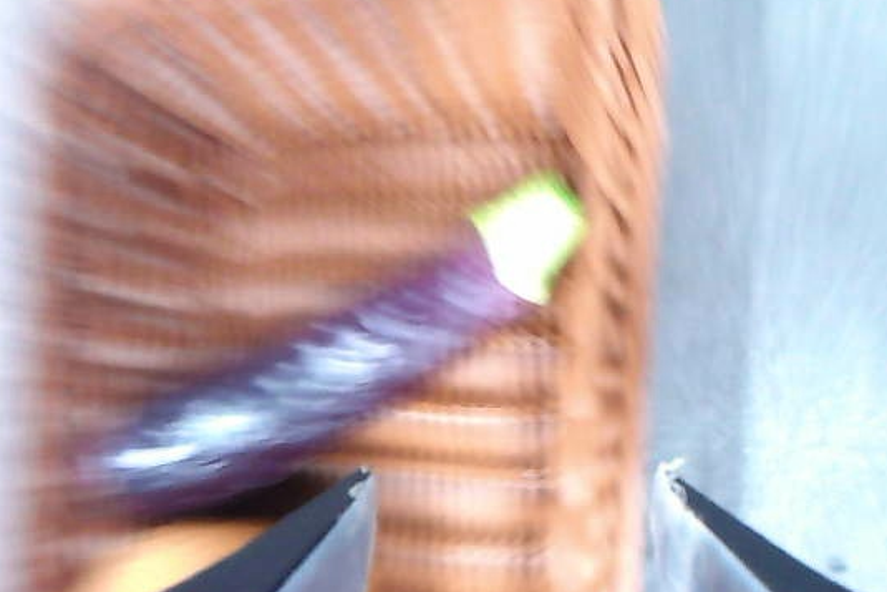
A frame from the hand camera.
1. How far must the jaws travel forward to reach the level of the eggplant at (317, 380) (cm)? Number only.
7.9
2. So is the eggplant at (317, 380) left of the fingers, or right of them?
left
